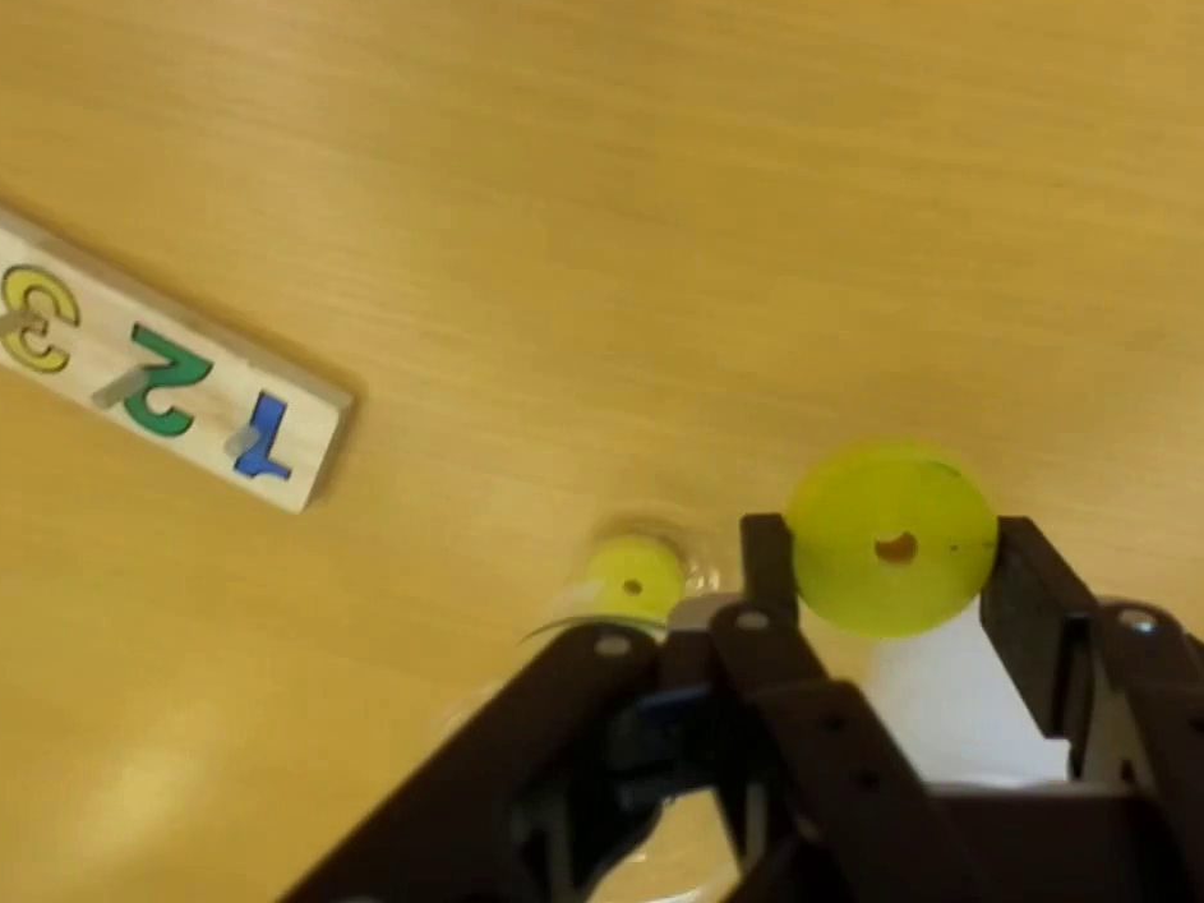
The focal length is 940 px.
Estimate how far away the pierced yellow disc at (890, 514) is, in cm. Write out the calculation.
Actual span ~ 3.4 cm
Edges: (880, 444), (908, 633)
Span in pixels = sqrt((908 - 880)**2 + (633 - 444)**2) = 191 px
Distance from the camera = focal length * actual span / span in pixels = 940 * 3.4 / 191 = 16.7 cm
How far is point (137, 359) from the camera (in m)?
0.324
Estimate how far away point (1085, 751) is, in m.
0.126
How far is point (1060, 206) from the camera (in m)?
0.269
